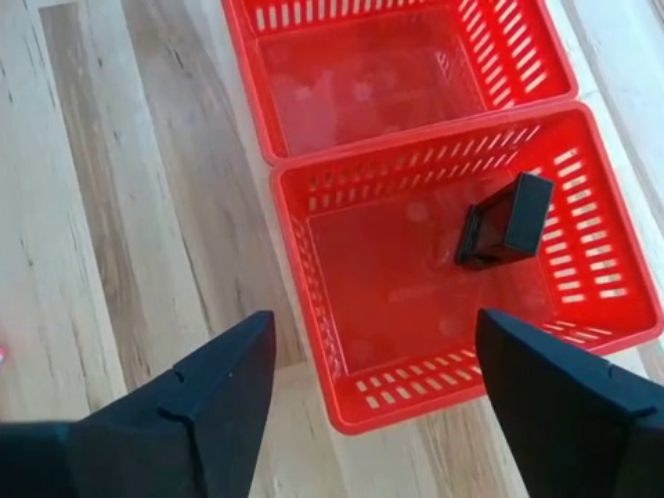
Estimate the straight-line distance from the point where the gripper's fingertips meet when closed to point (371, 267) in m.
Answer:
0.133

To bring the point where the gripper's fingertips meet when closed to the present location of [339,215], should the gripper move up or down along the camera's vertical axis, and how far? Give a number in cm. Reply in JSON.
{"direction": "up", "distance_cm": 3.7}

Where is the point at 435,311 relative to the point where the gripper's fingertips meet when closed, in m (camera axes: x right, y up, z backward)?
(0.043, -0.016, -0.132)

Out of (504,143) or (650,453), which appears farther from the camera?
(504,143)

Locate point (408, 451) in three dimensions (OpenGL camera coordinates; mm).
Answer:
(40, -104, -228)

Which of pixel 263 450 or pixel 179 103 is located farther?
pixel 179 103

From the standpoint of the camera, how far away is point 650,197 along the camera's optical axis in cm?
26.9

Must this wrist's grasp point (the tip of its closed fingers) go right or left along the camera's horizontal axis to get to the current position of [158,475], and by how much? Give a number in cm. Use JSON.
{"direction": "left", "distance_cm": 3.2}

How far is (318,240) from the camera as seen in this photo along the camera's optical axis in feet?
0.790

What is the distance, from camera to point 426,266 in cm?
24.5

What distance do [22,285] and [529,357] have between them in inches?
9.49

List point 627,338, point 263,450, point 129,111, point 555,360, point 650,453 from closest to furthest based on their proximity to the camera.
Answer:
point 650,453 < point 555,360 < point 627,338 < point 263,450 < point 129,111

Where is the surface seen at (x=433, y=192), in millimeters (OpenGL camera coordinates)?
(58, 32, -252)

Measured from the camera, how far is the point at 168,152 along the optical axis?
0.247 meters

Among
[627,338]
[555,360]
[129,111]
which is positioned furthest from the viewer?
[129,111]

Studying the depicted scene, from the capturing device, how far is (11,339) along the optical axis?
221 millimetres

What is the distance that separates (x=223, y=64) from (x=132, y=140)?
2.68 inches

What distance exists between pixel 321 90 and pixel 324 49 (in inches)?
1.06

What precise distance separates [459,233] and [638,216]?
0.116 m

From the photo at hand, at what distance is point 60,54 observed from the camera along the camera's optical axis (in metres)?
0.251

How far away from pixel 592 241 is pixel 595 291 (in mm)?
26

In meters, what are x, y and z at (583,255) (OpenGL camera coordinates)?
(0.128, -0.003, -0.224)

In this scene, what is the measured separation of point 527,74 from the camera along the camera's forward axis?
0.235 metres

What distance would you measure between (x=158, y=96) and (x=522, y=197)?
200mm

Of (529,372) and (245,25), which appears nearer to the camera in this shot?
(529,372)

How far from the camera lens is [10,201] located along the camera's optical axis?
9.20 inches

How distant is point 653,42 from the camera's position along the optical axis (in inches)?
11.49
